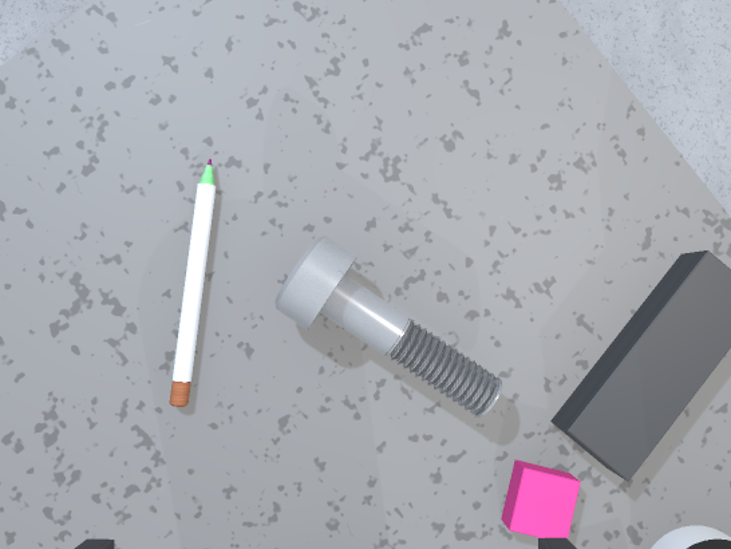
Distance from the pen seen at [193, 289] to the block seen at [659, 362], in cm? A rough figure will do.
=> 21
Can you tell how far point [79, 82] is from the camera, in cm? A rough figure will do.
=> 25
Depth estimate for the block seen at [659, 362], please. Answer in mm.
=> 236
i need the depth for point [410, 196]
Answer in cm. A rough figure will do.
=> 26
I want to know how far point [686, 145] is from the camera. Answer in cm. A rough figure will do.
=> 26
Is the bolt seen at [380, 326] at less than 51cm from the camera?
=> yep
